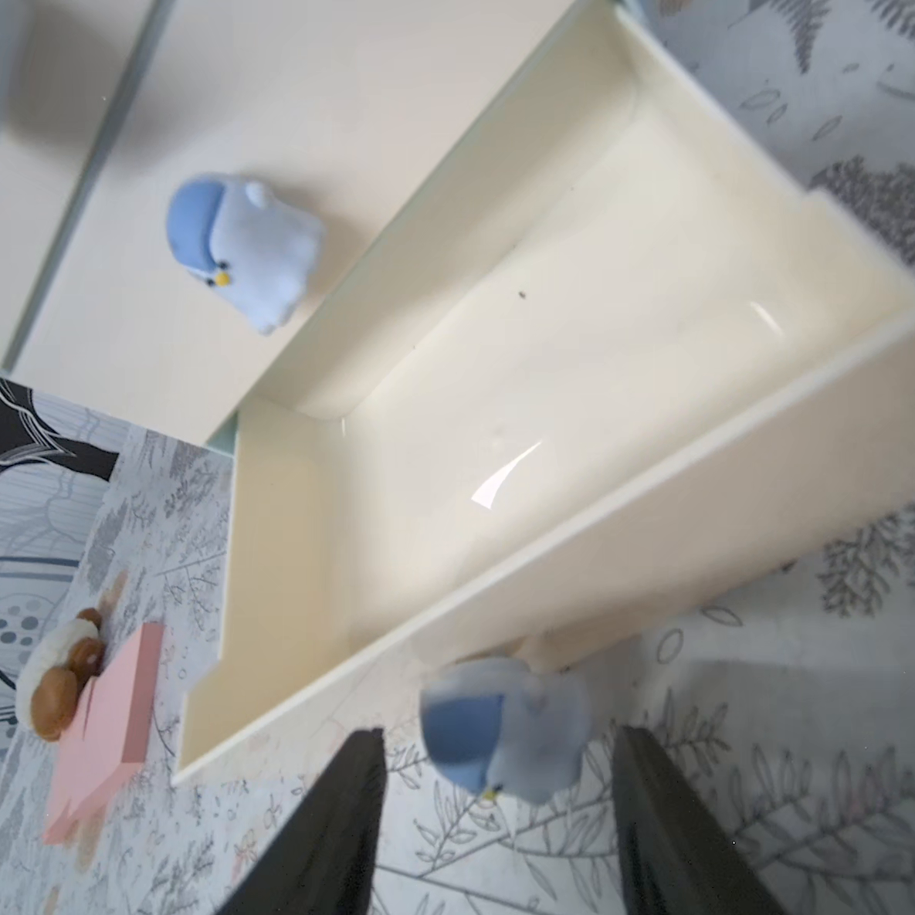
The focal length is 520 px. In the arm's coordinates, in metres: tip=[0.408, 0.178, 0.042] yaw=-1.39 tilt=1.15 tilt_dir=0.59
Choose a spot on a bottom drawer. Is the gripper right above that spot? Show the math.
Bottom drawer: pixel (526, 374)
Where the gripper would land: (501, 757)
Offset right in the image ≈ -0.003 m
Offset up in the image ≈ 0.095 m
Image right, in the arm's axes = (cos(yaw), sin(yaw)) = (cos(-1.39), sin(-1.39)) = (0.180, -0.984)
Image up, in the arm's axes = (-sin(yaw), cos(yaw)) = (0.984, 0.180)
Move = offset right × image right + offset up × image up = -0.003 × (0.180, -0.984) + 0.095 × (0.984, 0.180) = (0.093, 0.020) m
Target = tip + move = (0.408, 0.178) + (0.093, 0.020) = (0.501, 0.198) m
Distance to move = √(0.093² + 0.020²) = 0.095 m
Lined up (within 0.02 m)? 0.095 ≥ 0.02, so no
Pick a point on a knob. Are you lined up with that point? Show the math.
Knob: pixel (506, 727)
Where the gripper would land: (501, 757)
Offset right in the image ≈ 0.008 m
Offset up in the image ≈ 0.004 m
Image right, in the arm's axes = (cos(yaw), sin(yaw)) = (cos(-1.39), sin(-1.39)) = (0.180, -0.984)
Image up, in the arm's axes = (-sin(yaw), cos(yaw)) = (0.984, 0.180)
Move = offset right × image right + offset up × image up = 0.008 × (0.180, -0.984) + 0.004 × (0.984, 0.180) = (0.005, -0.007) m
Target = tip + move = (0.408, 0.178) + (0.005, -0.007) = (0.413, 0.171) m
Distance to move = √(0.005² + (-0.007)²) = 0.009 m
Lined up (within 0.02 m)? 0.009 < 0.02, so yes
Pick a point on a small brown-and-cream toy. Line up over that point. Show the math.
Small brown-and-cream toy: pixel (57, 676)
Where the gripper would land: (501, 757)
Offset right in the image ≈ -0.423 m
Offset up in the image ≈ 0.057 m
Image right, in the arm's axes = (cos(yaw), sin(yaw)) = (cos(-1.39), sin(-1.39)) = (0.180, -0.984)
Image up, in the arm's axes = (-sin(yaw), cos(yaw)) = (0.984, 0.180)
Move = offset right × image right + offset up × image up = -0.423 × (0.180, -0.984) + 0.057 × (0.984, 0.180) = (-0.020, 0.426) m
Target = tip + move = (0.408, 0.178) + (-0.020, 0.426) = (0.388, 0.604) m
Distance to move = √((-0.020)² + 0.426²) = 0.426 m
Lined up before moving (within 0.02 m)? 0.426 ≥ 0.02, so no
